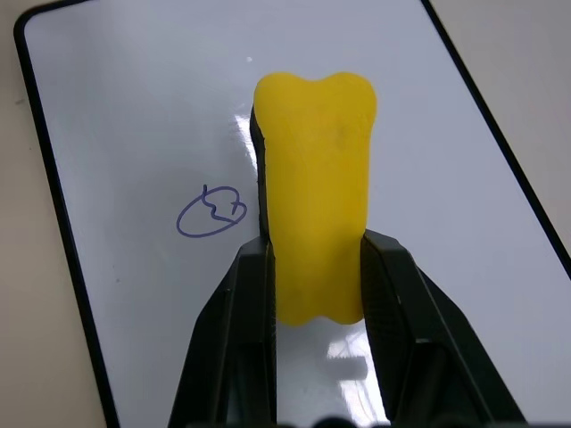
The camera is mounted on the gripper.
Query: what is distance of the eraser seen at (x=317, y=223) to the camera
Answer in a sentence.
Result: From where the picture was taken, the eraser seen at (x=317, y=223) is about 90 mm away.
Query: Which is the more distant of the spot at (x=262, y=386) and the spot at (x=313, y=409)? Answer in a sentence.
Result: Between the spot at (x=262, y=386) and the spot at (x=313, y=409), the object deeper in the scene is the spot at (x=313, y=409).
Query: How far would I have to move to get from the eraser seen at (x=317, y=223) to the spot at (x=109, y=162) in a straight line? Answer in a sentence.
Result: distance from the eraser seen at (x=317, y=223) to the spot at (x=109, y=162) is roughly 106 mm
